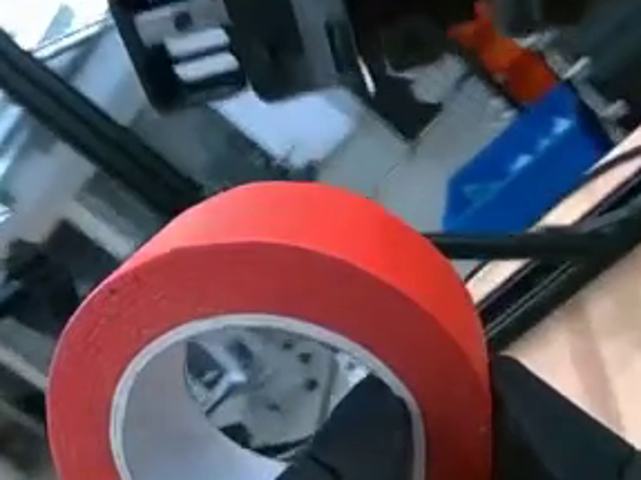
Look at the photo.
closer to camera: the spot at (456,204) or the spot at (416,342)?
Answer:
The spot at (416,342).
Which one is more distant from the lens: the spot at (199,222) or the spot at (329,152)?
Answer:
The spot at (329,152).
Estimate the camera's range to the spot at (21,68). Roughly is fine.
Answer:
About 59 centimetres.
